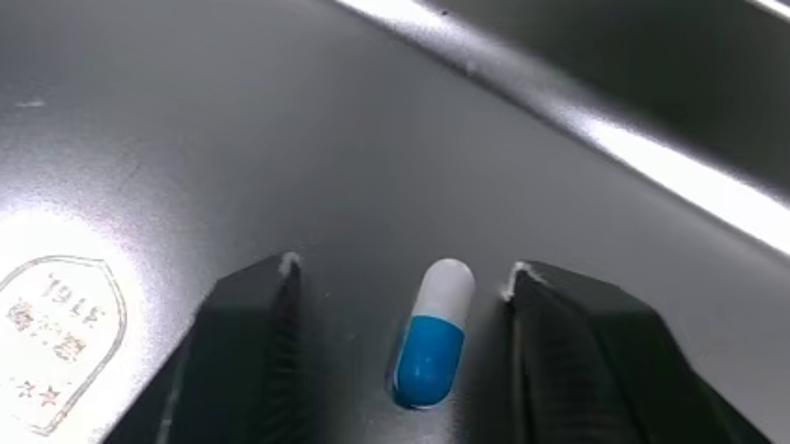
Could you estimate how far the blue-white pill is from the camera (cm)? about 9.9cm
How big is the blue-white pill along its longest side (cm)? about 2.3cm
